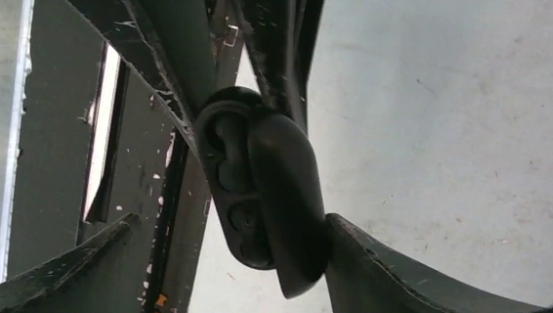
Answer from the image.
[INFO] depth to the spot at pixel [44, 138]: 29.3 cm.
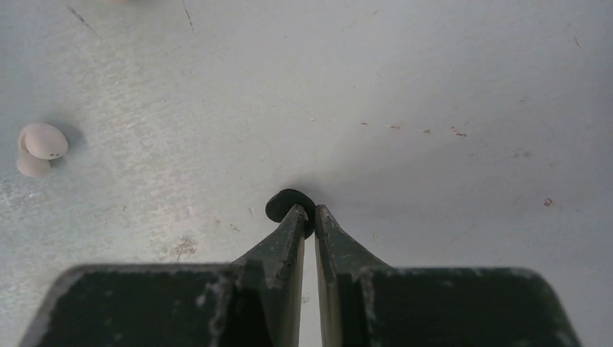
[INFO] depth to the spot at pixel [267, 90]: 14.8 cm.
